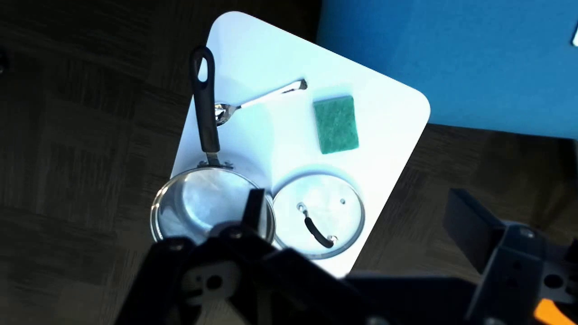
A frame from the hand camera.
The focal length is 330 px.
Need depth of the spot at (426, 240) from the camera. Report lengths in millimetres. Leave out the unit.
1388

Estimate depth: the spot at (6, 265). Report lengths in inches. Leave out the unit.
49.9

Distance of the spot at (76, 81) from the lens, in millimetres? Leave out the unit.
1051

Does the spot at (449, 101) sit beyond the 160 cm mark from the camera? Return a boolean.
false

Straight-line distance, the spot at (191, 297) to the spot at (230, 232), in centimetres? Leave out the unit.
2.4

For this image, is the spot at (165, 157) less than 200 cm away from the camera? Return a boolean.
true

